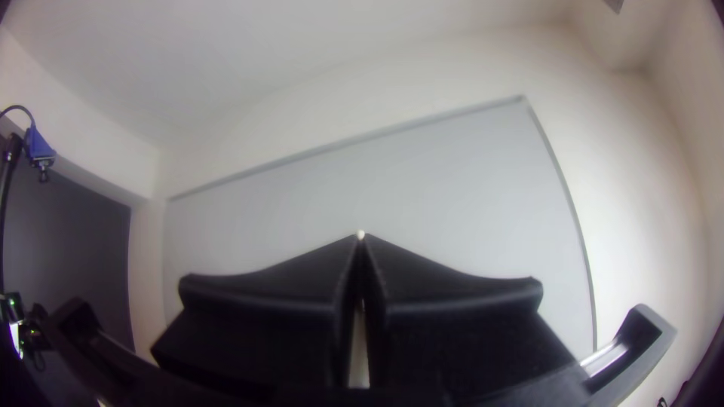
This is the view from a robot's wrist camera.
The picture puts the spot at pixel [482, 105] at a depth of 33 in.
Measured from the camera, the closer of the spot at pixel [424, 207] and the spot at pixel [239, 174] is the spot at pixel [424, 207].
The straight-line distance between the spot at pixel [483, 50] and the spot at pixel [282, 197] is 40 in.
